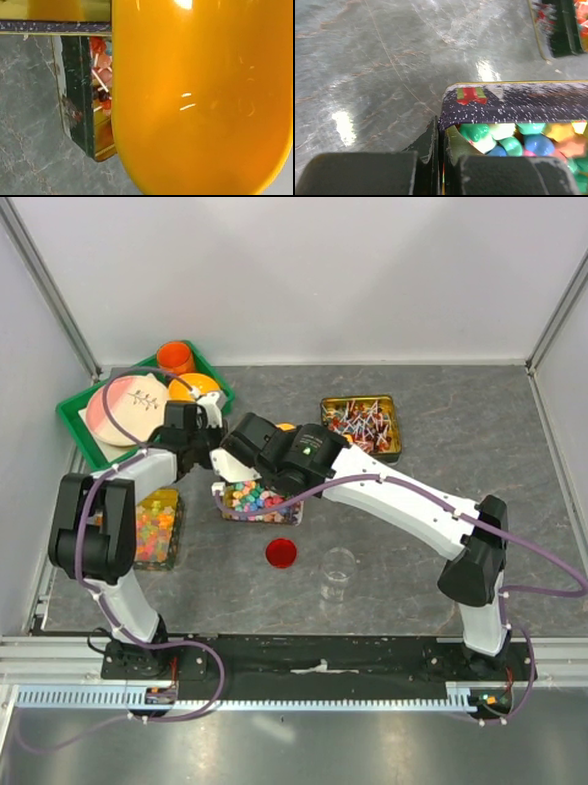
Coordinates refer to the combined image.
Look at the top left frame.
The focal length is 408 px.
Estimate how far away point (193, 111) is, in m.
0.115
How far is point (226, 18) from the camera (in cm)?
10.9
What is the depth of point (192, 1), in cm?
10.7
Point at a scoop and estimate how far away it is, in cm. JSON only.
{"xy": [206, 48], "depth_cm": 11.0}
